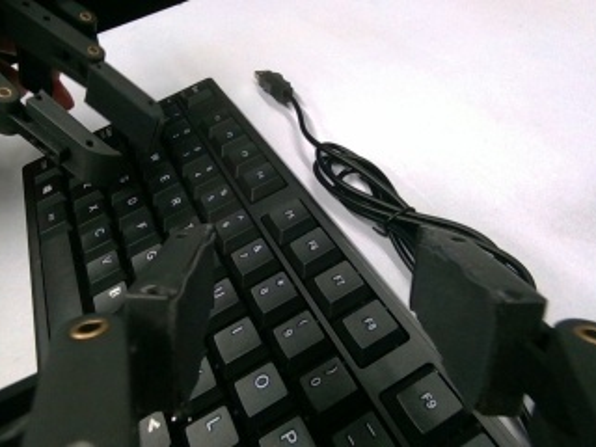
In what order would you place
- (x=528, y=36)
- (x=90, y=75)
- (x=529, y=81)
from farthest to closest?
(x=528, y=36) → (x=529, y=81) → (x=90, y=75)

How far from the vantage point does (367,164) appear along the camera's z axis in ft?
0.68

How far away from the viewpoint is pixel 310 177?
213mm

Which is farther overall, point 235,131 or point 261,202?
point 235,131

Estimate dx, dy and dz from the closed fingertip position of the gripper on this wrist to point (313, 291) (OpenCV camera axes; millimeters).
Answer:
(4, 18, 35)

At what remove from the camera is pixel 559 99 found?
224mm

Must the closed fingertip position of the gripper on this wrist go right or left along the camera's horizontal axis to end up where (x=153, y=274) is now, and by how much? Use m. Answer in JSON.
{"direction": "left", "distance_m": 0.029}

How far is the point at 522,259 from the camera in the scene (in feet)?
0.55

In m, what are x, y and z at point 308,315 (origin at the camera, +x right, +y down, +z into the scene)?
(0.003, 0.032, 0.140)

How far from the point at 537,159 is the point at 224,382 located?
0.17 meters

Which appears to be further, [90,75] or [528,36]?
[528,36]

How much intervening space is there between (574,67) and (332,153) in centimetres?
15.4

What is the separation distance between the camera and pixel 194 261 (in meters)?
0.08

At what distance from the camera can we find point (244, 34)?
324 millimetres

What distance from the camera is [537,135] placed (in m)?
0.21

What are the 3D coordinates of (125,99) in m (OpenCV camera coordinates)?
(-0.085, -0.061, 0.194)

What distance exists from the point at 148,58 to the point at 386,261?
0.27 meters

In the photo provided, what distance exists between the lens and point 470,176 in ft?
0.65

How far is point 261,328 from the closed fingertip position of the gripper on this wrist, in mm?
47

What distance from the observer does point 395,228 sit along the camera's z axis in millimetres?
172

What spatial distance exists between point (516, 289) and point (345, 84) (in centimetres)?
21.5

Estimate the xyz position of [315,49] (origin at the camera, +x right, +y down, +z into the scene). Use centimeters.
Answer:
(1.2, -12.6, 29.4)

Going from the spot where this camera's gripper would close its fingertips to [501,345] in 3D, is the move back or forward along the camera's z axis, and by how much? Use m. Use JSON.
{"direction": "back", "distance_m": 0.044}

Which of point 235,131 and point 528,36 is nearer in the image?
point 235,131

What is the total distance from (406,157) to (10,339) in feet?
0.68

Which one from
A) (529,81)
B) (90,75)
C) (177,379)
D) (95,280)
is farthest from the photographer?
(529,81)

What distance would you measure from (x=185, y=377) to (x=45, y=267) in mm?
142
